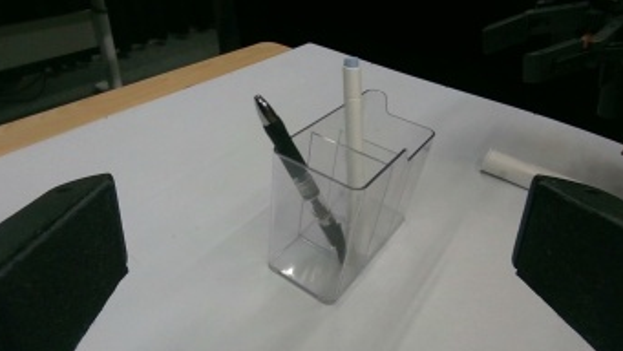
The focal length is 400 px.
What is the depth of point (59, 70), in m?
2.099
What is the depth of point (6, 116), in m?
1.751
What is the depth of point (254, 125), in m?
0.466
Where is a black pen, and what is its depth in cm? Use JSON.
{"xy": [274, 128], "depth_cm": 22.5}
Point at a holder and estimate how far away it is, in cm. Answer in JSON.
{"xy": [366, 203], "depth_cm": 23.0}
